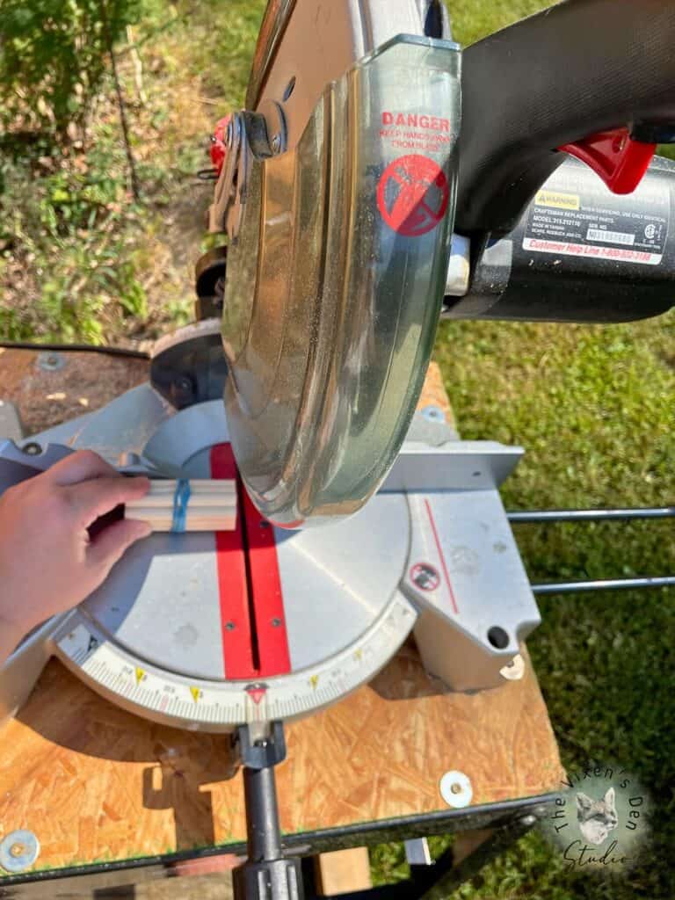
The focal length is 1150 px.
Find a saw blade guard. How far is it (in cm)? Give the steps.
Location: (341, 285)
Edge pixels: (284, 526), (402, 36)
Apparent span = √((402 − 284)² + (526 − 36)²) = 504 px
Actual span ≈ 25.0 cm
Depth = focal length × actual span ÷ apparent span = 1150 × 25.0 ÷ 504 = 57.0 cm
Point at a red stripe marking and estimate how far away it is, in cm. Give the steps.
Location: (232, 583)
Edge pixels: (221, 444), (239, 678)
Apparent span = √((239 − 221)² + (678 − 444)²) = 235 px
Actual span ≈ 16.6 cm
Depth = focal length × actual span ÷ apparent span = 1150 × 16.6 ÷ 235 = 81.2 cm
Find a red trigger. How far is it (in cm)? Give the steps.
Location: (613, 157)
Edge pixels: (564, 144), (647, 169)
Apparent span = √((647 − 564)² + (169 − 144)²) = 87 px
Actual span ≈ 4.5 cm
Depth = focal length × actual span ÷ apparent span = 1150 × 4.5 ÷ 87 = 59.5 cm
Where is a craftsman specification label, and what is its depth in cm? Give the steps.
Location: (598, 219)
Edge pixels: (528, 214), (667, 226)
Apparent span = √((667 − 528)² + (226 − 214)²) = 140 px
Actual span ≈ 8.5 cm
Depth = focal length × actual span ÷ apparent span = 1150 × 8.5 ÷ 140 = 69.8 cm
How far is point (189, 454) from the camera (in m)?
0.885
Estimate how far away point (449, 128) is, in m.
0.541
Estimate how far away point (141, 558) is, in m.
0.814
